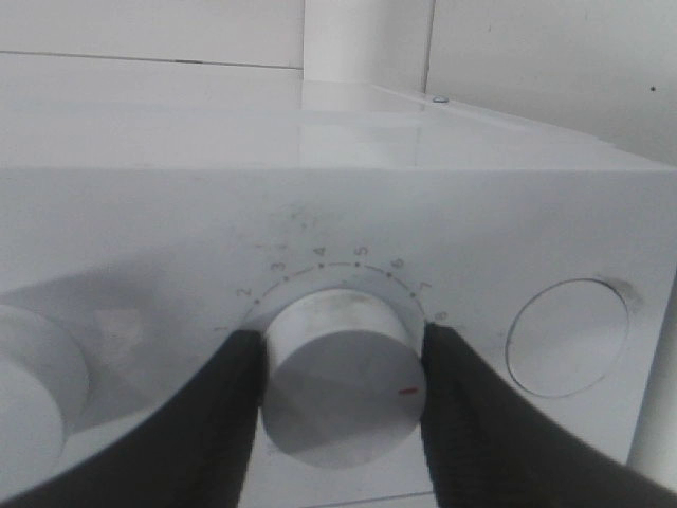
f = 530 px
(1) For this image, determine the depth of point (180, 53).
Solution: Around 83.8 cm.
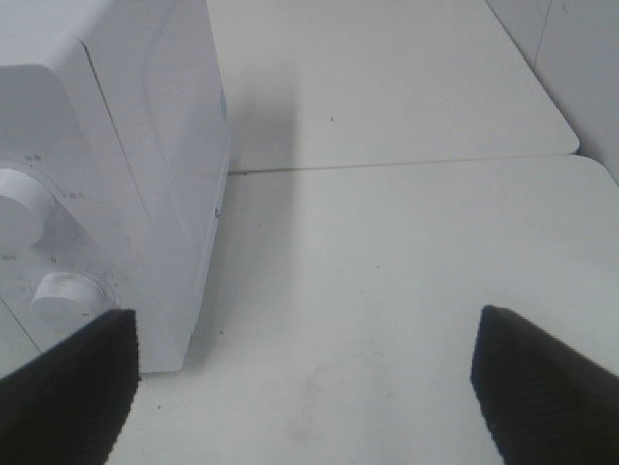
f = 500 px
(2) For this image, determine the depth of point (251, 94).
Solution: Around 68.7 cm.
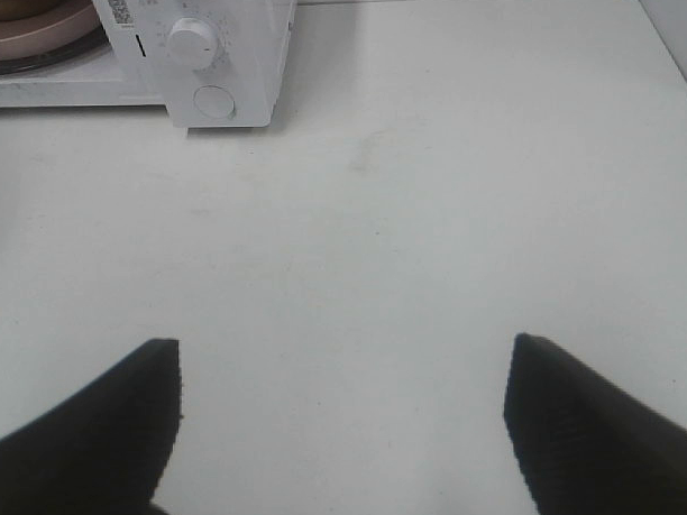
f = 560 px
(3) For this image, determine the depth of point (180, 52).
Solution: Around 44.3 cm.
